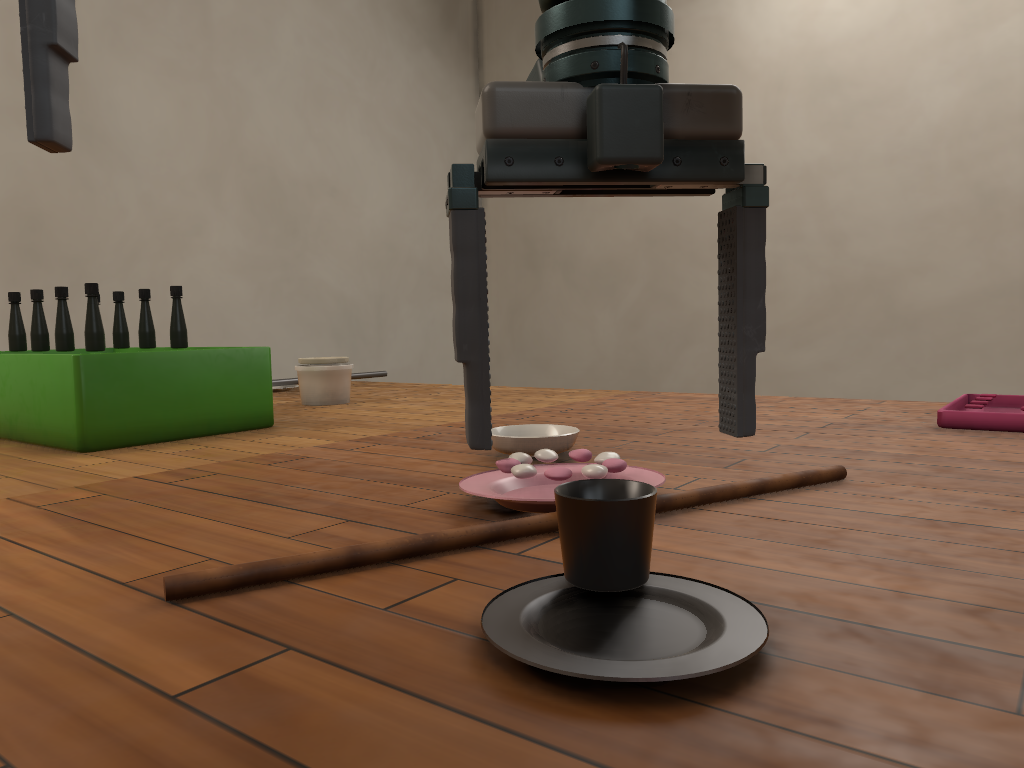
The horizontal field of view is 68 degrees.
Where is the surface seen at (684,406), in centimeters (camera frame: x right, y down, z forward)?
(31.6, 4.1, 139.5)

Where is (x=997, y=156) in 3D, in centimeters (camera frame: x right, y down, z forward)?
(145.4, -68.1, 228.0)

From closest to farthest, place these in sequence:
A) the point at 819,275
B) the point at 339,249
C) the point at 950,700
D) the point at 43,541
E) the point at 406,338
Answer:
the point at 950,700 → the point at 43,541 → the point at 819,275 → the point at 339,249 → the point at 406,338

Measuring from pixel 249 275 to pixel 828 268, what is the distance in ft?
6.407

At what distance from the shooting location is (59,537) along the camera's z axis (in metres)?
0.578

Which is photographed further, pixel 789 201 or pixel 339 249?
pixel 339 249

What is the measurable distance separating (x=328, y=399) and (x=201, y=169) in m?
1.239

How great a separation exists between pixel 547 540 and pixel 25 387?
35.35 inches

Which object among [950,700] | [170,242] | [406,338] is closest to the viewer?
[950,700]

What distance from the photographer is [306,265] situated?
2716 millimetres

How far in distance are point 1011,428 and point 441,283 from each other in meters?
2.528

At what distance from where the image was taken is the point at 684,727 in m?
0.285

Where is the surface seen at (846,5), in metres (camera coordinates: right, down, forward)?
(1.098, -1.243, 2.500)

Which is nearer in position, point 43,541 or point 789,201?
point 43,541

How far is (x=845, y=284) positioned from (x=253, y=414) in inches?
82.29

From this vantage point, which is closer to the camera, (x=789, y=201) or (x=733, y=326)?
(x=733, y=326)

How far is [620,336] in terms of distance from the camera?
10.161 feet

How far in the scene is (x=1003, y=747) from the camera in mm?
267

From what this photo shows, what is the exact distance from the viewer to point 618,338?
10.182 feet

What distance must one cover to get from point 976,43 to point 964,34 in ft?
0.153

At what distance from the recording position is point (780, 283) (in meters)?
2.694

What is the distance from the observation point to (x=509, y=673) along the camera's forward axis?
333 mm

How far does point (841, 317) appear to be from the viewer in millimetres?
2579
